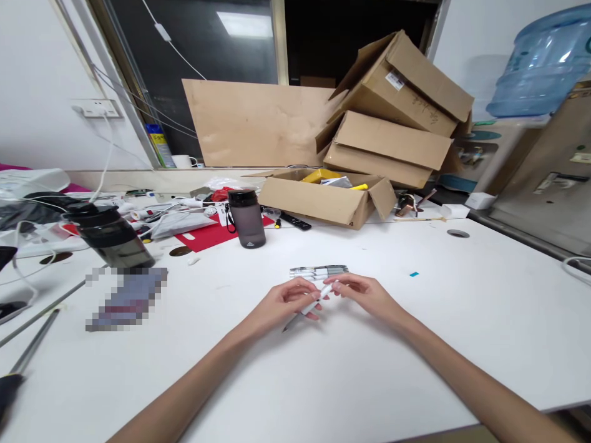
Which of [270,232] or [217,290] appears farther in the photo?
[270,232]

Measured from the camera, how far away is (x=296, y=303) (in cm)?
32.4

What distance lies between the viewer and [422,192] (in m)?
1.033

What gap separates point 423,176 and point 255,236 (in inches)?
29.08

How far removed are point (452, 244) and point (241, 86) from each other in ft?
4.220

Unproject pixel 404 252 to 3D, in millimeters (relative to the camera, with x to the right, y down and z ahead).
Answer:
(318, 121, 541)

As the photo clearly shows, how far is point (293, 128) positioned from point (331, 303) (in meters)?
1.109

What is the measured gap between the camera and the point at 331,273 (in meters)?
0.478

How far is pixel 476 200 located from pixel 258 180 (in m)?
1.051

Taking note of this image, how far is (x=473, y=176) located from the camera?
85.5cm

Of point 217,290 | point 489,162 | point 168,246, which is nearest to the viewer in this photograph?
point 217,290

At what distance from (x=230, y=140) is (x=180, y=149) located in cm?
30.4

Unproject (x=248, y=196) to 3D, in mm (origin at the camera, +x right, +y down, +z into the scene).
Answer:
(-118, -86, 522)

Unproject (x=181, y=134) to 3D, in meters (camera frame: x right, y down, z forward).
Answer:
(-0.608, -0.626, 1.123)

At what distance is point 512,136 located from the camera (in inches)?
26.30

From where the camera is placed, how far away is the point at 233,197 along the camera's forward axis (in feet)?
1.641

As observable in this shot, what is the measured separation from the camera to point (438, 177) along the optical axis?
103.7cm

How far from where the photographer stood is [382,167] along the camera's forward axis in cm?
77.8

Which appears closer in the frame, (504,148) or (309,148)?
(504,148)

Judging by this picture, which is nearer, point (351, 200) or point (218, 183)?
point (351, 200)

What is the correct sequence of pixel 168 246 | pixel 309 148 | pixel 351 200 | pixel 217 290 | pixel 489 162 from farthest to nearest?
pixel 309 148 → pixel 489 162 → pixel 168 246 → pixel 351 200 → pixel 217 290

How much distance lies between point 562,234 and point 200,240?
111.3 cm

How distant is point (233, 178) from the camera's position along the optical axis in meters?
1.060
